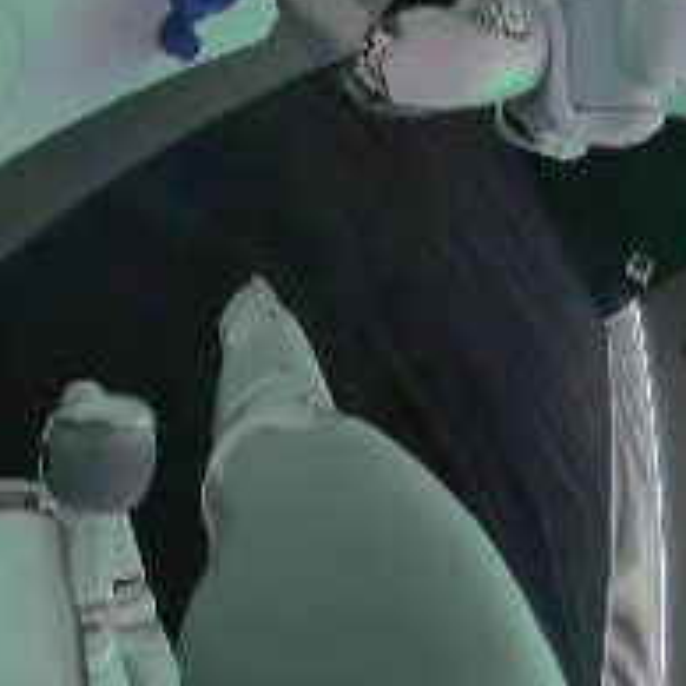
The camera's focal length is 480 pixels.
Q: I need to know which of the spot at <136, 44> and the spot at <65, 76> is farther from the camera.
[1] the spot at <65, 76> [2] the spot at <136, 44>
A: 2
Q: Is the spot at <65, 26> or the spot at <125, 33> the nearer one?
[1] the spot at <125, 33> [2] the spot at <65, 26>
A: 2
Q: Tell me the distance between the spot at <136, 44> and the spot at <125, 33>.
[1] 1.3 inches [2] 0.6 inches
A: 2
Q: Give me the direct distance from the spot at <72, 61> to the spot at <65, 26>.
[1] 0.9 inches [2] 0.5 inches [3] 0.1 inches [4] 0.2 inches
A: 1
